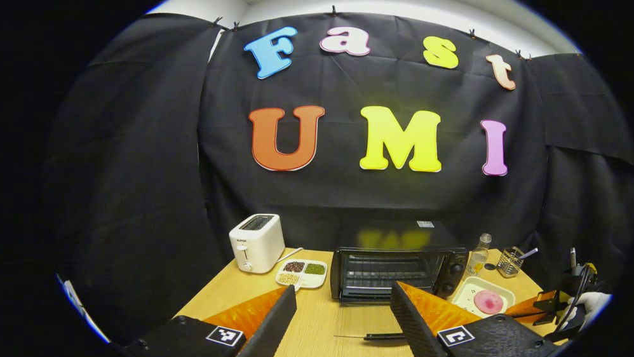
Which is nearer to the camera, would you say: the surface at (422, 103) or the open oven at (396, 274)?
the open oven at (396, 274)
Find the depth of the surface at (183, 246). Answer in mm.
642 mm
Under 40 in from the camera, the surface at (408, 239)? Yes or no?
yes
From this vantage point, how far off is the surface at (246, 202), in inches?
30.8 in
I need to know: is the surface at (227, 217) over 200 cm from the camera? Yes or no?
no
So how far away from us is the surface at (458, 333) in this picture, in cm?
4.6 cm
